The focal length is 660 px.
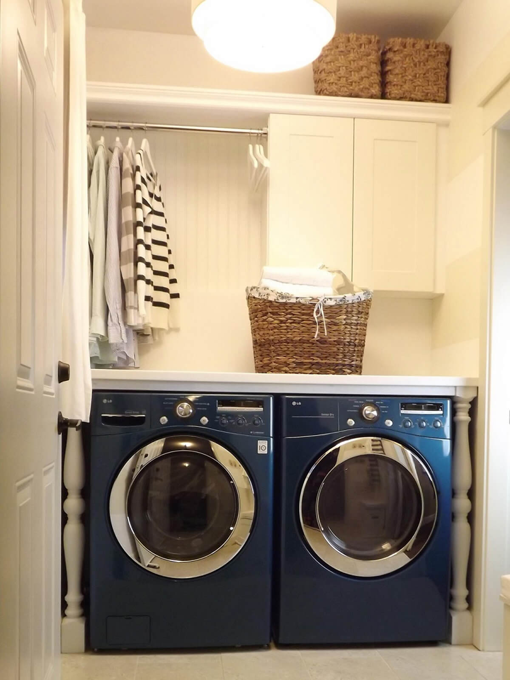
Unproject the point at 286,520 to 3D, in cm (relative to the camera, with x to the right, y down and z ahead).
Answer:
(11, 61, 224)

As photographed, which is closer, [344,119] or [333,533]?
[333,533]

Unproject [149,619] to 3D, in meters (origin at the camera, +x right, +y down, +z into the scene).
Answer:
(-0.35, 0.92, 2.18)

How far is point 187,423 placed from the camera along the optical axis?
221cm

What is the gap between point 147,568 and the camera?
217 cm

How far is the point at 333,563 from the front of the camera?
7.36 ft

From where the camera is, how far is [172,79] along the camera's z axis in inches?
116

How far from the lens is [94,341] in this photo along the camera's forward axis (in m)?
2.67

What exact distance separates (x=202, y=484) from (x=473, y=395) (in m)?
1.01

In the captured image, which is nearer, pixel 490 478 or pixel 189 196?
pixel 490 478

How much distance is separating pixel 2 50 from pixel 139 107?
5.92 ft

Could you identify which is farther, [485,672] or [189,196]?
[189,196]

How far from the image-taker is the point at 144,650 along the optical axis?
7.29 ft

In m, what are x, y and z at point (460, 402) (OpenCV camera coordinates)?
(0.74, 0.22, 2.37)

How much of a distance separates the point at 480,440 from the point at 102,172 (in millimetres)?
1796

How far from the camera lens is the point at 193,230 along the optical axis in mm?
3010

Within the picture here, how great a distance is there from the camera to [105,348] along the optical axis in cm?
275

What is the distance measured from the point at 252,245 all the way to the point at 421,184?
788 millimetres

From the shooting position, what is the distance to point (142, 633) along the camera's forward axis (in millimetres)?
2182

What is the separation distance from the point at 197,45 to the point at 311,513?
2090 mm

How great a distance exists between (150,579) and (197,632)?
240mm
